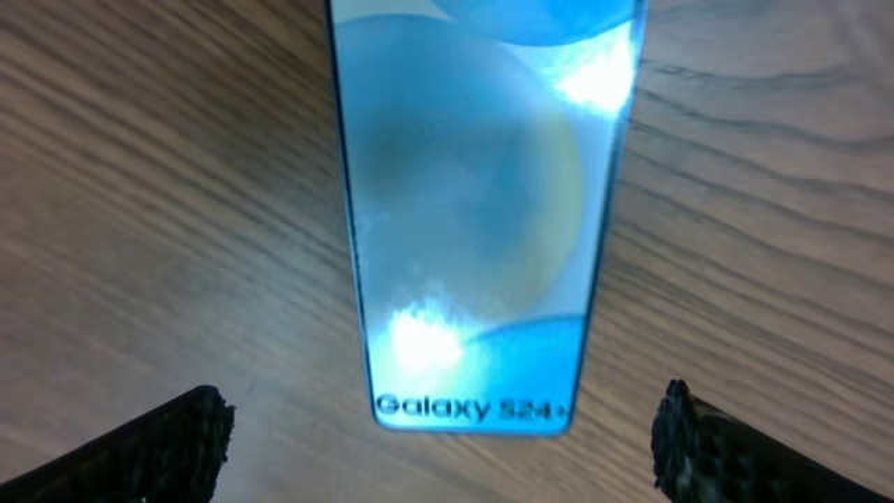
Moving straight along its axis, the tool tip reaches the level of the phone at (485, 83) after 52mm.
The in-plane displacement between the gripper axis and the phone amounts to 10mm to the right and 60mm up.
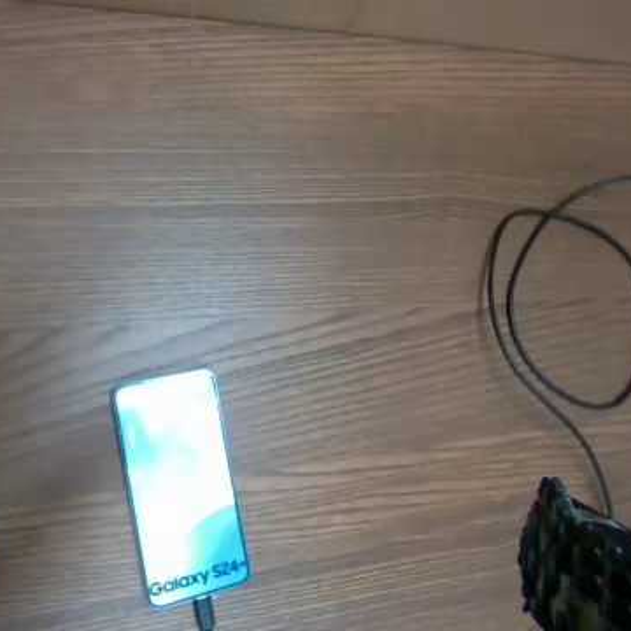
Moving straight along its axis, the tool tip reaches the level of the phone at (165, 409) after 272mm.
